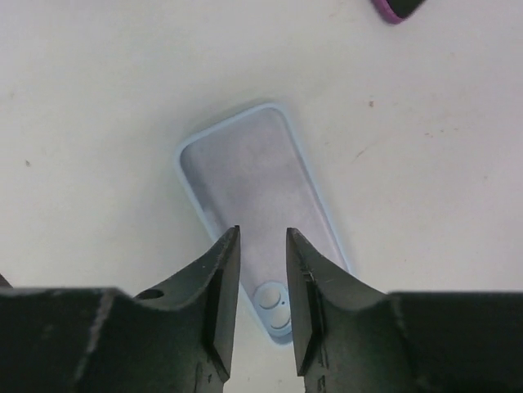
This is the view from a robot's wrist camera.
hmm, the phone located at (389, 12)... left of my hand or right?
1. right
2. left
1. right

i need the depth for the phone located at (389, 12)
1. 21.8 centimetres
2. 37.1 centimetres
1. 21.8 centimetres

